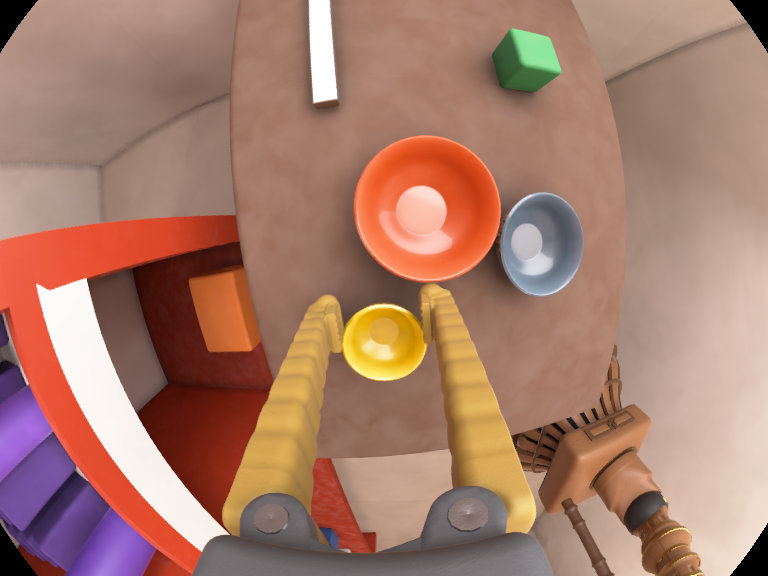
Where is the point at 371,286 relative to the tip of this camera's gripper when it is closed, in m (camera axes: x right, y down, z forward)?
(-0.010, -0.024, 0.044)

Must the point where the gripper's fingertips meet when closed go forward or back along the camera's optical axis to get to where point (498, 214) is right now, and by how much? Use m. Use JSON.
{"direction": "back", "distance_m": 0.028}

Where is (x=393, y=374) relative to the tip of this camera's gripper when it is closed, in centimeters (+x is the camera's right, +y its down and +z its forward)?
(1.2, 5.9, 1.3)

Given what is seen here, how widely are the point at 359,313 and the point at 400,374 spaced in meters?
0.071

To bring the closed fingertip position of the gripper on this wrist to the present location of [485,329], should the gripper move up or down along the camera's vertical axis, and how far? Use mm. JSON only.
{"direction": "down", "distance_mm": 25}

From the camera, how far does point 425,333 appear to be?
0.200 metres

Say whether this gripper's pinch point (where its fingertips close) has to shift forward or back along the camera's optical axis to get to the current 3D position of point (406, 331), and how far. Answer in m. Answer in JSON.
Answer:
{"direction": "forward", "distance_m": 0.029}

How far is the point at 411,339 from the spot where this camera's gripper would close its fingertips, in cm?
4.9

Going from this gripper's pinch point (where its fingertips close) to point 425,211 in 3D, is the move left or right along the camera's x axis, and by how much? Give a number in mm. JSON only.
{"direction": "right", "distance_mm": 43}

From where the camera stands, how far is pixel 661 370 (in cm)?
75.8

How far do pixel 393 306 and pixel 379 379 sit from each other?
0.239 feet

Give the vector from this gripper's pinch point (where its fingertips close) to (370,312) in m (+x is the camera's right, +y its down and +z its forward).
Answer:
(-0.010, 0.001, 0.021)

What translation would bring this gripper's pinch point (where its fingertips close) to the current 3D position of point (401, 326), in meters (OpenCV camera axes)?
(0.020, 0.015, 0.030)

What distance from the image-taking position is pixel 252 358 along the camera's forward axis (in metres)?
0.820

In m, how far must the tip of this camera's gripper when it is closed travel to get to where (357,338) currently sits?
0.045

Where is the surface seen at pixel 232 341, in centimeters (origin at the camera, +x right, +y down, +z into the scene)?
(-40.7, 14.4, 64.2)

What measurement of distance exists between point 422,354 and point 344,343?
70mm

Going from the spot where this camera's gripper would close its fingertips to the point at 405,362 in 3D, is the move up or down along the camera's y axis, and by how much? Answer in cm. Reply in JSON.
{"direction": "down", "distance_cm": 4.9}

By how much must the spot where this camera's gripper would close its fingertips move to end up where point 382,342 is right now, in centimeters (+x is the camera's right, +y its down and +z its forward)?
(0.1, 3.3, 3.6)

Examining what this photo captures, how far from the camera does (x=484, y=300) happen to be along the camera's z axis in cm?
28.1
